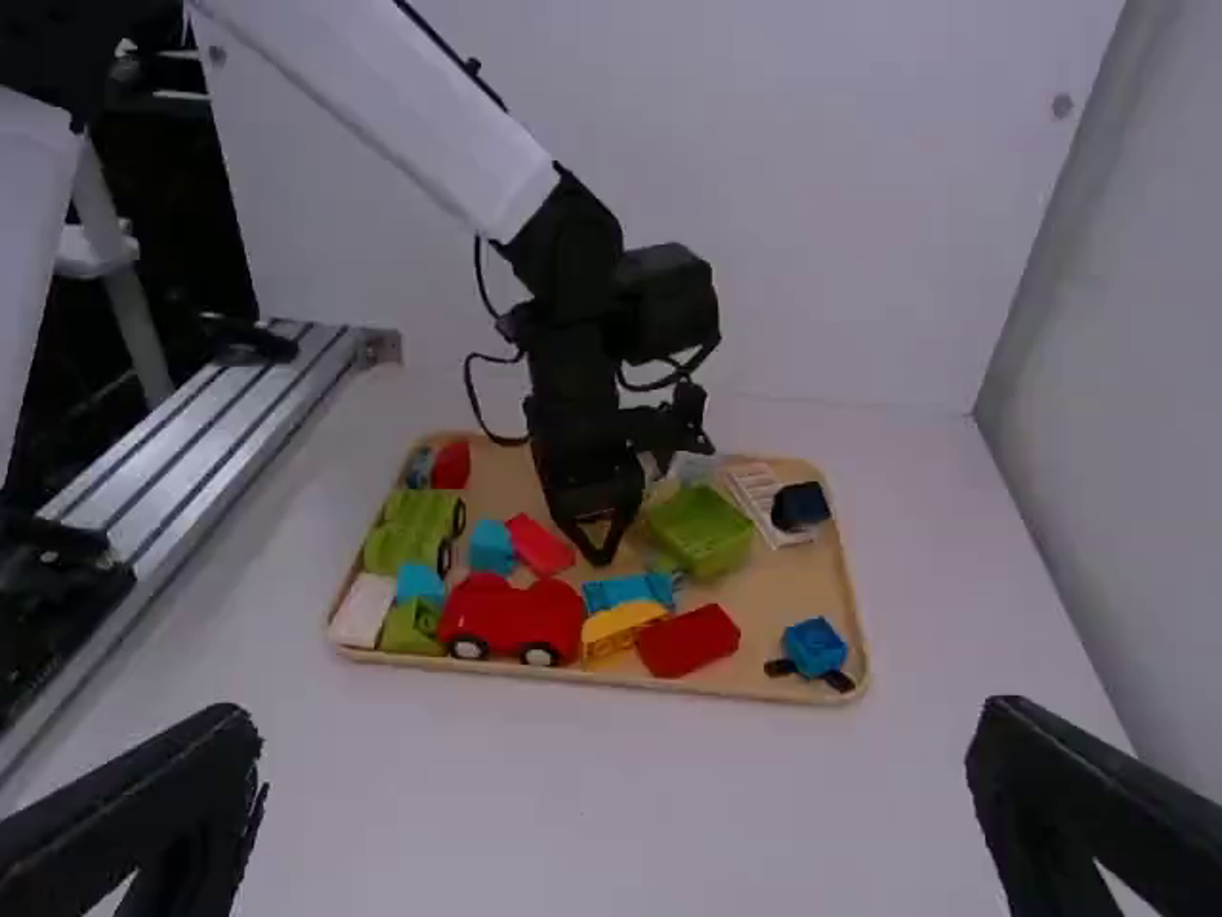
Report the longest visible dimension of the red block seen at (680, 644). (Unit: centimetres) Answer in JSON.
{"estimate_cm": 6.7}

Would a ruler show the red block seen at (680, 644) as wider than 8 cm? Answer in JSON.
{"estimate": false}

